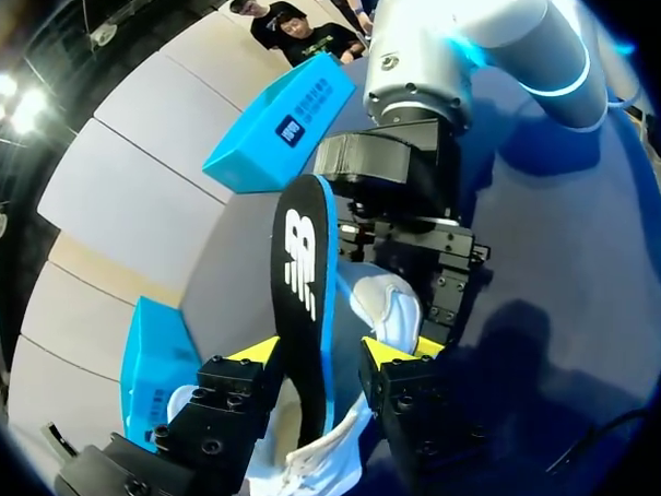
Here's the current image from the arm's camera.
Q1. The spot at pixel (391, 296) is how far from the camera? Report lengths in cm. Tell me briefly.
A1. It's 12.8 centimeters away.

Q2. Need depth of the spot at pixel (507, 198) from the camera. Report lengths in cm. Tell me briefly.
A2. It's about 18.5 centimeters away.

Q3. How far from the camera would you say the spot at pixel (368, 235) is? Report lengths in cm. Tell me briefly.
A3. It's about 20.2 centimeters away.

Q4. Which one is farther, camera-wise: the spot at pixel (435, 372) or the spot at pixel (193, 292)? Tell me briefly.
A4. The more distant is the spot at pixel (193, 292).

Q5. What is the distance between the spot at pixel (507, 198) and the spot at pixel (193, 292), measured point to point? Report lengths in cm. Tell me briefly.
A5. roughly 69.3 centimeters

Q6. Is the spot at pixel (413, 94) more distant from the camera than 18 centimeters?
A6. no

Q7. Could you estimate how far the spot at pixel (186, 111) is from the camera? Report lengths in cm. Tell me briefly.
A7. Maybe 135.2 centimeters.

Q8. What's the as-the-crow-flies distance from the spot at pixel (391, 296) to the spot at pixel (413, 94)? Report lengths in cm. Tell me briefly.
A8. Estimated: 13.9 centimeters.

